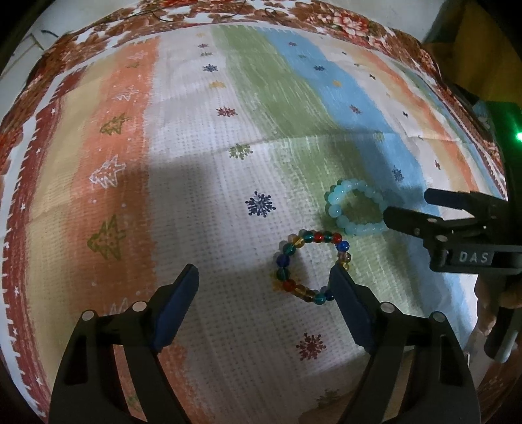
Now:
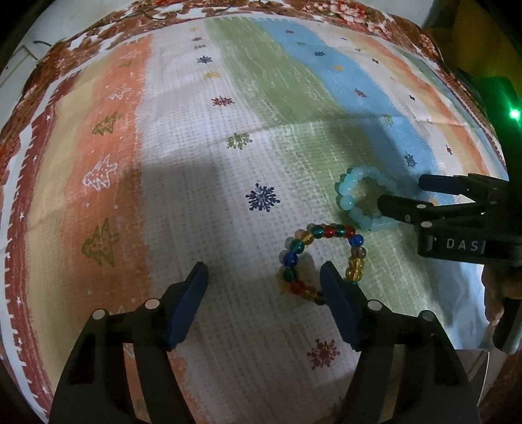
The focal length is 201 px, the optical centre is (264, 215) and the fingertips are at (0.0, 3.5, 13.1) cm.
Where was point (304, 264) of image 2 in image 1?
[295, 265]
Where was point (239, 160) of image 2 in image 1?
[240, 169]
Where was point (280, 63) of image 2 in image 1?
[282, 76]
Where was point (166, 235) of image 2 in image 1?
[172, 234]
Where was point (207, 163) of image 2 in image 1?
[210, 170]
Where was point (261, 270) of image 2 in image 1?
[257, 269]
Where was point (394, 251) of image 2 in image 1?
[378, 257]
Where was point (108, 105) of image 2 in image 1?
[116, 106]
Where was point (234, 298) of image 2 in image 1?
[232, 293]
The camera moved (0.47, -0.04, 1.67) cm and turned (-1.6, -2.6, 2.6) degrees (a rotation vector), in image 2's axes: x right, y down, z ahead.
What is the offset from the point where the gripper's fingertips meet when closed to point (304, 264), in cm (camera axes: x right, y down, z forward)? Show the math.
Match in image 1: (295, 265)
Lens distortion: small
Without the rotation = (295, 265) rotated by (1.6, 2.6, -2.6) degrees = (306, 258)
Parallax in y = 258 - 264 = -6 px, too small to triangulate
Depth by eye: about 13.0 cm
Right of the camera: about 2.7 cm
Down from the camera: about 3.3 cm
Offset = (right, down, depth) - fingertips = (2.7, 3.3, 13.0) - (0.0, 3.5, 13.1) = (2.7, -0.2, -0.1) cm
Between the fingers? maybe
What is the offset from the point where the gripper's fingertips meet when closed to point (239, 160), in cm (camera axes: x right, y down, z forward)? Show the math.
Match in image 1: (240, 169)
Lens distortion: small
Without the rotation = (240, 169) rotated by (1.6, 2.6, -2.6) degrees = (247, 164)
Parallax in x = 247 - 239 = 8 px, too small to triangulate
Depth by eye: about 15.2 cm
Right of the camera: about -2.0 cm
Down from the camera: about -4.3 cm
Offset = (right, down, depth) - fingertips = (-2.0, -4.3, 15.2) - (0.0, 3.5, 13.1) = (-2.0, -7.8, 2.1) cm
Between the fingers? no
